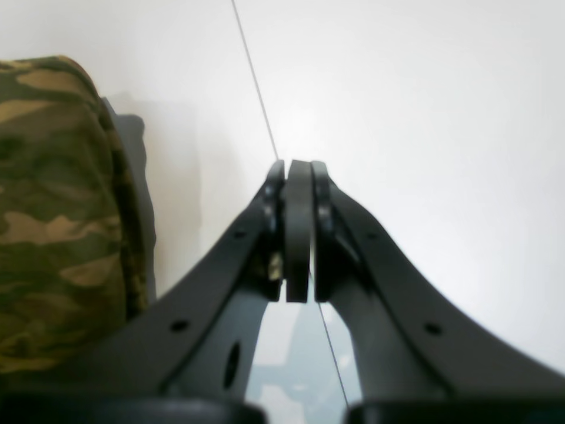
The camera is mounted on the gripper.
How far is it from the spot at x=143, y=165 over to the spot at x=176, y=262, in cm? 7.8 centimeters
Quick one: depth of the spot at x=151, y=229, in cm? 25.5 centimeters
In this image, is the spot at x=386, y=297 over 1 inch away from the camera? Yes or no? Yes
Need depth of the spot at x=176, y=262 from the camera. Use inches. 10.0 inches
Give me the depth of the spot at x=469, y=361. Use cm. 4.9 centimeters
